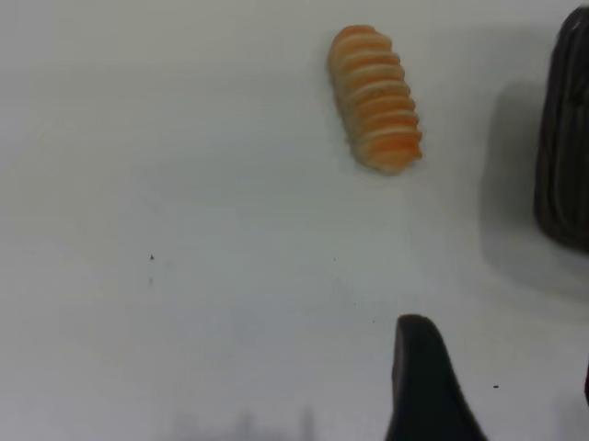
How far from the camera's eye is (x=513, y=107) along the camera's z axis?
1.799 ft

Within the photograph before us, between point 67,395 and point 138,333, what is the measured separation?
68 millimetres

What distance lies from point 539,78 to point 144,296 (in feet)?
1.407

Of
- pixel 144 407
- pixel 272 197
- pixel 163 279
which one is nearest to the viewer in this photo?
pixel 144 407

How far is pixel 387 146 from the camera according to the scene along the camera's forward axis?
0.485m

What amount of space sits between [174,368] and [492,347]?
0.259 m

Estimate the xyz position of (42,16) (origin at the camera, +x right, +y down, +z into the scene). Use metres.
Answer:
(-0.252, -0.207, 0.557)

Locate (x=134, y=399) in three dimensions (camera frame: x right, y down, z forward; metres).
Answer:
(-0.128, 0.133, 0.439)

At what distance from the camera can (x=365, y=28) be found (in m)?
0.532

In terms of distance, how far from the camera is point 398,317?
1.536 ft

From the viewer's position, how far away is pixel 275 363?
1.489 feet

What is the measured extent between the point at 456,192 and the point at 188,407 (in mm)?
296

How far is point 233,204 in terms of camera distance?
0.499 meters

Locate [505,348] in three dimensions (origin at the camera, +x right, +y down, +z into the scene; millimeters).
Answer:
(169, 100, 468)

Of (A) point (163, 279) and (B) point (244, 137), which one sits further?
(B) point (244, 137)

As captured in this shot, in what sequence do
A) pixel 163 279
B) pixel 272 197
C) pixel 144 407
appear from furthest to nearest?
pixel 272 197 > pixel 163 279 > pixel 144 407

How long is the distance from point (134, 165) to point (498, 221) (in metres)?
0.329

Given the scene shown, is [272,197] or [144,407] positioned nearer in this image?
[144,407]

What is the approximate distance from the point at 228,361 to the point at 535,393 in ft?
0.810

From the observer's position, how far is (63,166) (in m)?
0.503

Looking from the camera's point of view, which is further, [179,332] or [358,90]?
[358,90]

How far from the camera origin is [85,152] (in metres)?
0.509

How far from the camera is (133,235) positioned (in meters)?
0.485
